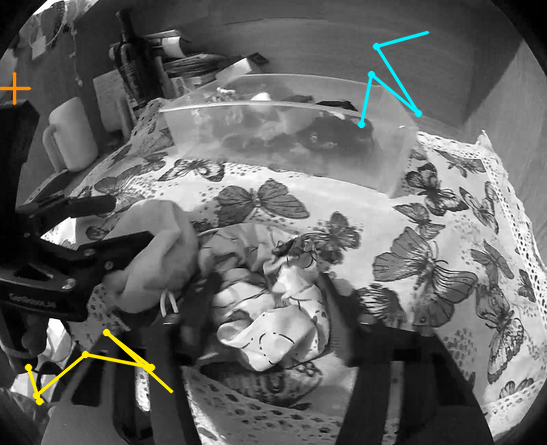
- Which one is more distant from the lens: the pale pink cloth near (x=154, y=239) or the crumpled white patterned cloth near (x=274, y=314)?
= pale pink cloth
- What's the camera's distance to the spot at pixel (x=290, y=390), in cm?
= 7.3
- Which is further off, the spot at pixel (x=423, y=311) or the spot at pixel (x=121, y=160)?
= spot at pixel (x=121, y=160)
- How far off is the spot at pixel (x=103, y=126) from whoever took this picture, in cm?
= 34.1
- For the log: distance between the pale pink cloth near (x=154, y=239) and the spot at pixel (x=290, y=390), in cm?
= 10.8
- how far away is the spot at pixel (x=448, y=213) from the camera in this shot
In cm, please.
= 15.5
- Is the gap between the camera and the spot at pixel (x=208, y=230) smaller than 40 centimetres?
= Yes
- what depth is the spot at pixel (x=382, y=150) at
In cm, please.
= 15.0
